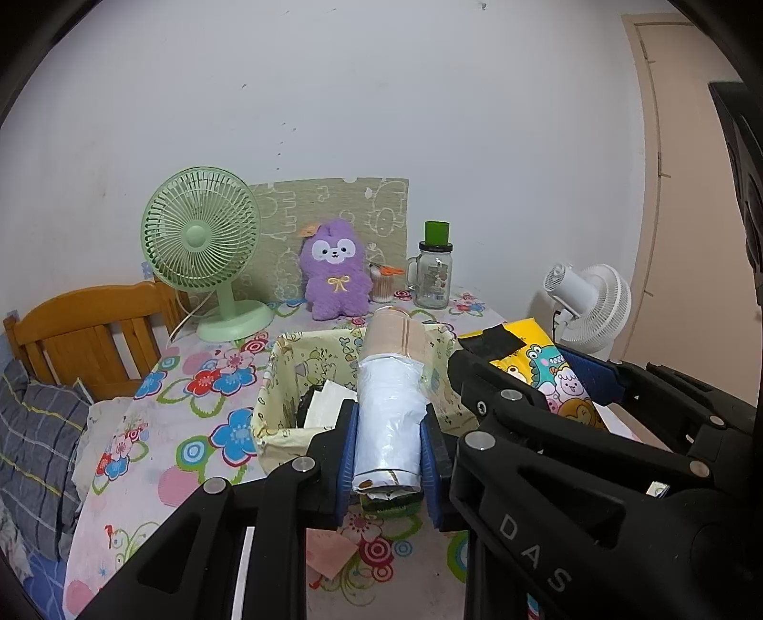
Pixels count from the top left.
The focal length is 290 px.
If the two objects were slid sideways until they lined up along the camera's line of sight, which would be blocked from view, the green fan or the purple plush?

the purple plush

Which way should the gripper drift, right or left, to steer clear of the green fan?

right

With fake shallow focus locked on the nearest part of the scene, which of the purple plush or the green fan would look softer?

the purple plush

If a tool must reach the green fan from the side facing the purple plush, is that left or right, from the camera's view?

right

